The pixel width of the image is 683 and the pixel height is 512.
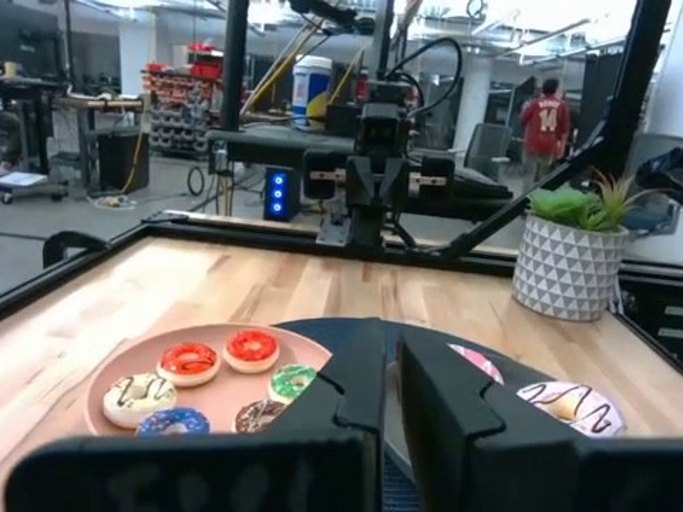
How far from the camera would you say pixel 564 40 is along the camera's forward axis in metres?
3.160

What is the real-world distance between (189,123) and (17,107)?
122.6 centimetres

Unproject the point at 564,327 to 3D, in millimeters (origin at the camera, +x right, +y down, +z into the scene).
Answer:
(245, 79, 497)

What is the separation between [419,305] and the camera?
20.37 inches

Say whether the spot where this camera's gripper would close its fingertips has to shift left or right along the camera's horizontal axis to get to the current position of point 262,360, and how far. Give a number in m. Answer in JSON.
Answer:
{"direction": "left", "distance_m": 0.073}

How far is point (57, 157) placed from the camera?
364.4 centimetres

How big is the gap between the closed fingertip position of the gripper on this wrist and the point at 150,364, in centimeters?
28.1

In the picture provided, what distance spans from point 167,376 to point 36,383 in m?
0.089

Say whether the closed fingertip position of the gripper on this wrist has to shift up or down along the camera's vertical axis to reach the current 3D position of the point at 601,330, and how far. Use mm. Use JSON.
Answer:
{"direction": "down", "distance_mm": 62}

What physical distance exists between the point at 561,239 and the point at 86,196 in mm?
3365

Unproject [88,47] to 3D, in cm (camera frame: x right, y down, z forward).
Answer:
(-218.2, -180.2, 402.4)

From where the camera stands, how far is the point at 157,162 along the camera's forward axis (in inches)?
163.59

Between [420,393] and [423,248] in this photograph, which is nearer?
[420,393]

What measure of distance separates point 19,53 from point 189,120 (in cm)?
124.0

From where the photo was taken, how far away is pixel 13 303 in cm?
41.4

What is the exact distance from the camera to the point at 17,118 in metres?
3.394

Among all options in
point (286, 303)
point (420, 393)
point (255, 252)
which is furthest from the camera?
point (255, 252)

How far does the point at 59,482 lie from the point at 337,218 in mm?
653

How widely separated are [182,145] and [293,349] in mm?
4142

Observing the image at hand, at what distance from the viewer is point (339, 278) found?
55.5cm

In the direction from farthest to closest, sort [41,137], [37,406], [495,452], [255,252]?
1. [41,137]
2. [255,252]
3. [37,406]
4. [495,452]

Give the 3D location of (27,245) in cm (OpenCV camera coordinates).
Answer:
(-161.8, -5.4, 240.1)

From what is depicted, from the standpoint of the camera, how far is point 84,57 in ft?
13.164

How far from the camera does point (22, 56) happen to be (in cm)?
334.5

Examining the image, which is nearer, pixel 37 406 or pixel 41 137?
pixel 37 406

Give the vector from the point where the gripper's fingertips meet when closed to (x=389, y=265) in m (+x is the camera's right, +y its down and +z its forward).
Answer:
(0.052, -0.007, 0.518)

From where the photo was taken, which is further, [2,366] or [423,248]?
[423,248]
